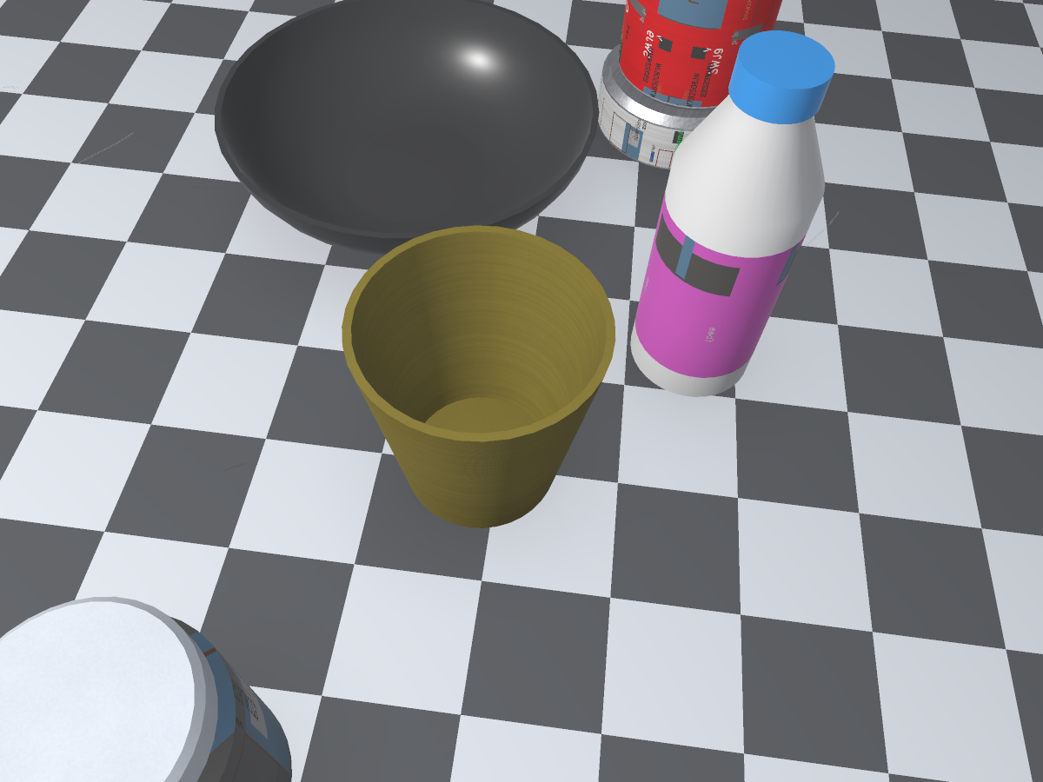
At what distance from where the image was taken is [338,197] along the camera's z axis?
42.6 centimetres

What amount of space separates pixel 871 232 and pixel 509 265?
0.740ft

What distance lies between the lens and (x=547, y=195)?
1.212 ft

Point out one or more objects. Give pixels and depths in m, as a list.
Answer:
- bowl (406, 120): 0.462 m
- bottle (734, 218): 0.284 m

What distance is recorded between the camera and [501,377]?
35.2 cm

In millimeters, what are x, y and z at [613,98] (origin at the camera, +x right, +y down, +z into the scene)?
(48, -152, 437)

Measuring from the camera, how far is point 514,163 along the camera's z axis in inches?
17.44

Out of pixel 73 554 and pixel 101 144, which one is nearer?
pixel 73 554

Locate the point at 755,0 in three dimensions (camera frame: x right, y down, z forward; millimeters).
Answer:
(105, -176, 377)

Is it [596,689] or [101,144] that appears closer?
[596,689]

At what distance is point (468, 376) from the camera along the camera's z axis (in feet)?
1.155

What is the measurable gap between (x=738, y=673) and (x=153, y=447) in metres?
0.248

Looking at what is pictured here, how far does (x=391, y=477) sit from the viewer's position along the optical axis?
344 millimetres

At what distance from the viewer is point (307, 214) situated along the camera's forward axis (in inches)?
15.95

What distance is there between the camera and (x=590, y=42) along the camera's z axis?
51.5 centimetres

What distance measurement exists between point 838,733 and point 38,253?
40.7 centimetres

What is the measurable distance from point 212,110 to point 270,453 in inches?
8.98
